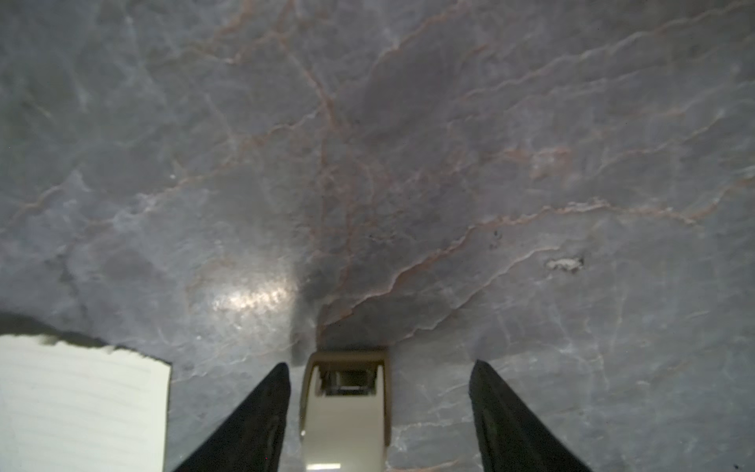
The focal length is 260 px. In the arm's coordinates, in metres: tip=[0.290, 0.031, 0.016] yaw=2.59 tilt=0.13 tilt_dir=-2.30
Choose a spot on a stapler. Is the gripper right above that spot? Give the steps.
Stapler: pixel (345, 408)
Spot straight below the gripper: (381, 380)
Error right in the image: about -0.011 m
Error up in the image: about 0.010 m (as if seen from straight overhead; perspective puts the point's pixel below the landing spot)
Image right, in the arm's axes = (cos(yaw), sin(yaw)) = (cos(2.59), sin(2.59)) = (-0.852, 0.524)
Image up, in the arm's axes = (-sin(yaw), cos(yaw)) = (-0.524, -0.852)
Move = error right * image right + error up * image up = -0.011 * (-0.852, 0.524) + 0.010 * (-0.524, -0.852) = (0.004, -0.014) m
New position = tip + move = (0.290, 0.031) + (0.004, -0.014) = (0.294, 0.017) m
Length of the move = sqrt(0.004^2 + (-0.014)^2) = 0.015 m
Lined up (within 0.02 m)? 0.015 < 0.02, so yes
